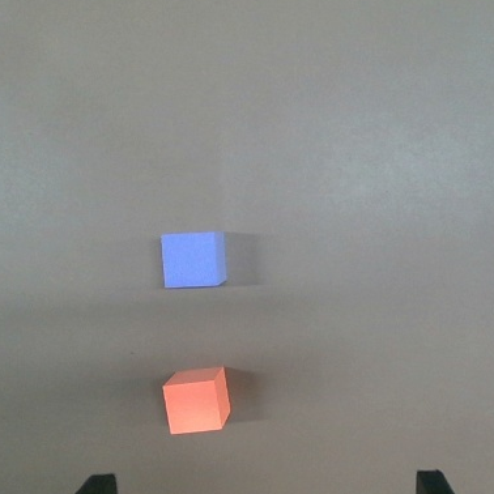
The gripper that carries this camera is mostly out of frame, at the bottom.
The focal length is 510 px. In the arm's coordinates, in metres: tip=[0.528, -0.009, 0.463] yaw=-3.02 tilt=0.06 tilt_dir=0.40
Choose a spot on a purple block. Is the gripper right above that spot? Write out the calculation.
Purple block: pixel (194, 259)
Spot straight below the gripper: (311, 294)
Gap right in the image ≈ -0.126 m
Gap up in the image ≈ 0.050 m
Image right, in the arm's axes = (cos(yaw), sin(yaw)) = (cos(-3.02), sin(-3.02)) = (-0.993, -0.121)
Image up, in the arm's axes = (-sin(yaw), cos(yaw)) = (0.121, -0.993)
Move = gap right × image right + gap up × image up = -0.126 × (-0.993, -0.121) + 0.050 × (0.121, -0.993) = (0.131, -0.034) m
Goal = tip + move = (0.528, -0.009) + (0.131, -0.034) = (0.659, -0.043) m
Length of the move = √(0.131² + (-0.034)²) = 0.135 m
Lined up (within 0.02 m)? 0.135 ≥ 0.02, so no
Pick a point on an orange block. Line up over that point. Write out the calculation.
Orange block: pixel (196, 400)
Spot straight below the gripper: (311, 294)
Gap right in the image ≈ -0.133 m
Gap up in the image ≈ -0.115 m
Image right, in the arm's axes = (cos(yaw), sin(yaw)) = (cos(-3.02), sin(-3.02)) = (-0.993, -0.121)
Image up, in the arm's axes = (-sin(yaw), cos(yaw)) = (0.121, -0.993)
Move = gap right × image right + gap up × image up = -0.133 × (-0.993, -0.121) + (-0.115) × (0.121, -0.993) = (0.118, 0.130) m
Goal = tip + move = (0.528, -0.009) + (0.118, 0.130) = (0.646, 0.121) m
Length of the move = √(0.118² + 0.130²) = 0.176 m
Lined up before the move (within 0.02 m)? 0.176 ≥ 0.02, so no
